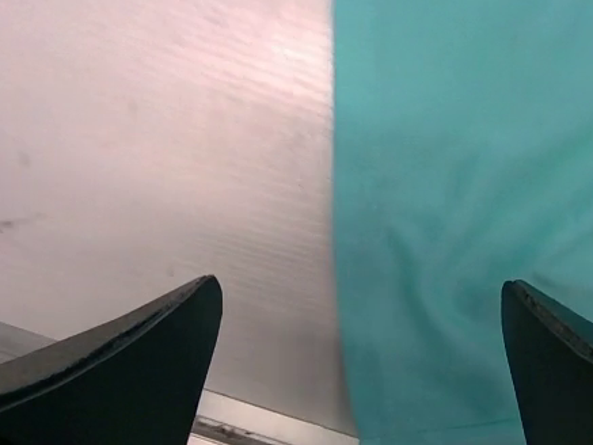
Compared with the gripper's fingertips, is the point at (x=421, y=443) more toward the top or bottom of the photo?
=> bottom
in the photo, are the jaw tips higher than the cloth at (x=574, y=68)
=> nope
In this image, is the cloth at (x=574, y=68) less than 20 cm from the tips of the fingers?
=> yep
